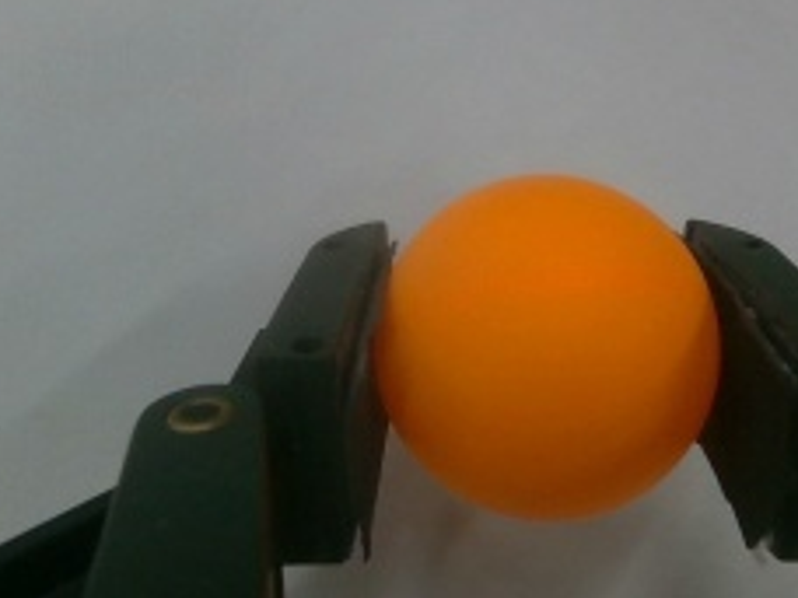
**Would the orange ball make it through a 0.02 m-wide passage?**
no

